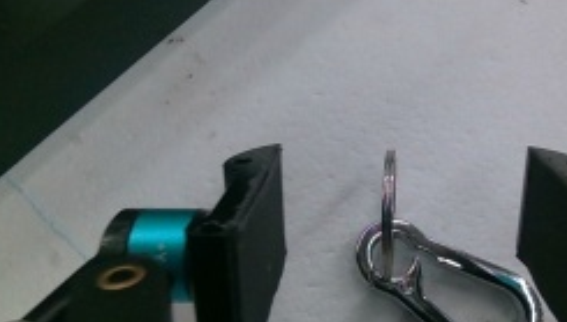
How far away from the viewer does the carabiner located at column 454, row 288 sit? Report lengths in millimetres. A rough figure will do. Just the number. 123
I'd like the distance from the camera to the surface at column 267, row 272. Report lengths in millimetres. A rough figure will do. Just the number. 90
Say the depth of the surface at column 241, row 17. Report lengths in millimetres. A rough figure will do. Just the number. 163
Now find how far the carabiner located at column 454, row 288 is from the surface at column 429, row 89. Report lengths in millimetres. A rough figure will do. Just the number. 59
